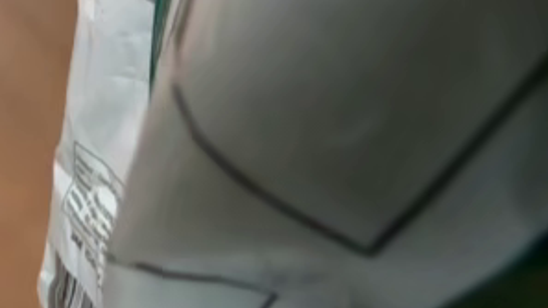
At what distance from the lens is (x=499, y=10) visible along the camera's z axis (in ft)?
0.186

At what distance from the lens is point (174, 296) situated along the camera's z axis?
0.077 meters

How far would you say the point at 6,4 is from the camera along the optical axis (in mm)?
348

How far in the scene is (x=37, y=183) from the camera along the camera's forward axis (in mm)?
345

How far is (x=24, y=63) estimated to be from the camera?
349 millimetres
